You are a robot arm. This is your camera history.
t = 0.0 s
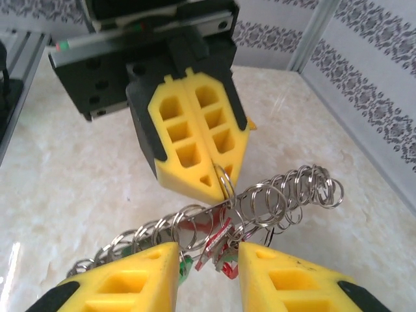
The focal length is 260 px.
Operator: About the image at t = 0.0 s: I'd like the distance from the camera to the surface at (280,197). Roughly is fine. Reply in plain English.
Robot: The surface at (280,197) has a depth from the camera of 131 mm.
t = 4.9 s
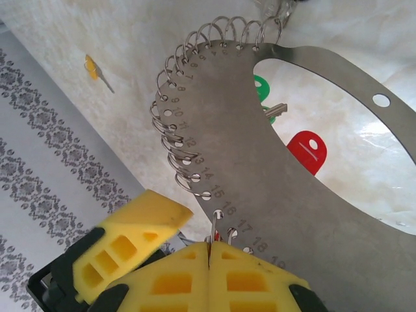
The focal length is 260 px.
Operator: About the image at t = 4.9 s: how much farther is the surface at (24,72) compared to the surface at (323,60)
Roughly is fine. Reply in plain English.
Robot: The surface at (24,72) sits deeper in the scene than the surface at (323,60), by 479 mm.
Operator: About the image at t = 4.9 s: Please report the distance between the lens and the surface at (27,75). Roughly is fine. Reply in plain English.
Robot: The depth of the surface at (27,75) is 643 mm.
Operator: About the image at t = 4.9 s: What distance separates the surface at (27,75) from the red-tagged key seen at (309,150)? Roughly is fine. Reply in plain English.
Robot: The distance of the surface at (27,75) from the red-tagged key seen at (309,150) is about 722 mm.
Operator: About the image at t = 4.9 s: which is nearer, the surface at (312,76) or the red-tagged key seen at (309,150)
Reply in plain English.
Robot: Between the surface at (312,76) and the red-tagged key seen at (309,150), the one more in the foreground is the surface at (312,76).
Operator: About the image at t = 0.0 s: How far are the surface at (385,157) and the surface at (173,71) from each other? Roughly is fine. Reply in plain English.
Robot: The surface at (385,157) and the surface at (173,71) are 633 mm apart.
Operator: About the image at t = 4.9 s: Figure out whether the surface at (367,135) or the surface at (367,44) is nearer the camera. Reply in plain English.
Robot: Of the surface at (367,44) and the surface at (367,135), nearest the camera position is the surface at (367,44).
